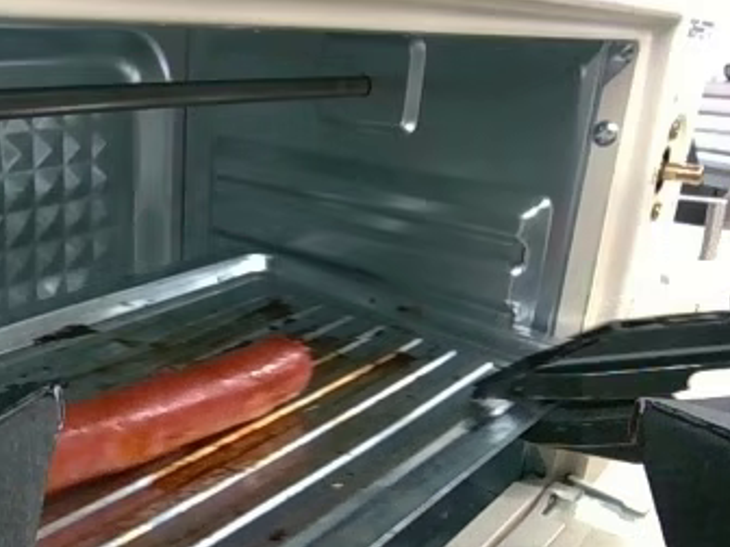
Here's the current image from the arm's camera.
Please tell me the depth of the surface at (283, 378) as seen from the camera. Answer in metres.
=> 0.287 metres
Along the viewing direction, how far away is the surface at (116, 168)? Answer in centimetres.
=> 37.3 centimetres
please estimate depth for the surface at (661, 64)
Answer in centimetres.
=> 28.3 centimetres
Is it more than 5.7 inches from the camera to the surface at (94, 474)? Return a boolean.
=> true
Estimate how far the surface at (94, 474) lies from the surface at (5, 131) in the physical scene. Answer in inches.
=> 5.8 inches
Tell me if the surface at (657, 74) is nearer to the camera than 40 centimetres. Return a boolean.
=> true
